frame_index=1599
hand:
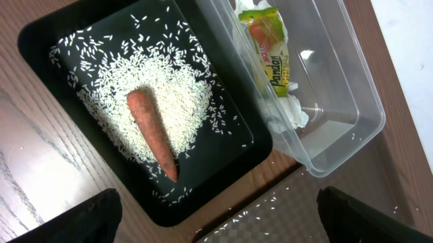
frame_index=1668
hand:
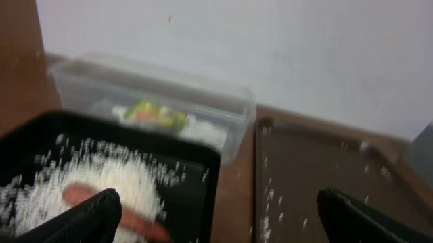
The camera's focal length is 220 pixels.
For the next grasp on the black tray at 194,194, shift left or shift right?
Left
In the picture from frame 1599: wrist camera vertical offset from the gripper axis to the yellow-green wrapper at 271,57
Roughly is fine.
Up: 2 centimeters
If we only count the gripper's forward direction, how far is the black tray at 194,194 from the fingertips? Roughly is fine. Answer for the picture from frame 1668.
Around 15 centimeters
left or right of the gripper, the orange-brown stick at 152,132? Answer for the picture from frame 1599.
Left
